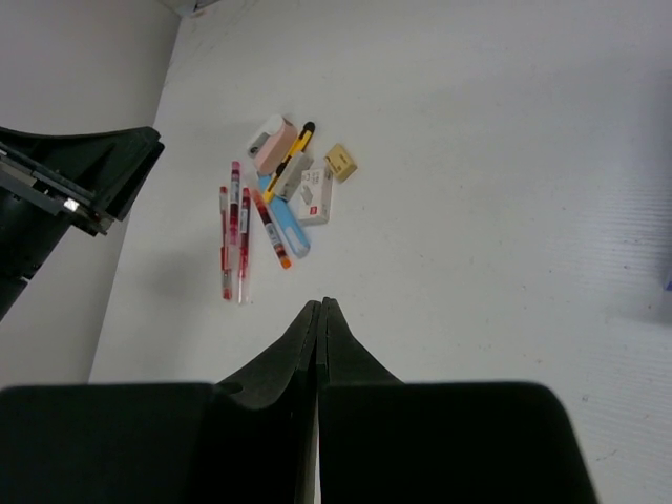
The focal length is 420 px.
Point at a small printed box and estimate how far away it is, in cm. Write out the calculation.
Position in the image: (316, 181)
Opposite edges: (314, 223), (316, 169)
Apparent size = sqrt((316 - 314)^2 + (223 - 169)^2) = 54 px
Physical size ≈ 5.7 cm
Depth = focal length * physical size / apparent size = 420 * 5.7 / 54 = 44.3 cm
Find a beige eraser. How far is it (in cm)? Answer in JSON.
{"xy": [341, 165], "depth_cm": 41.4}
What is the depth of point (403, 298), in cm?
35.9
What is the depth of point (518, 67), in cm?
34.0
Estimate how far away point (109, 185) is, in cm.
32.1
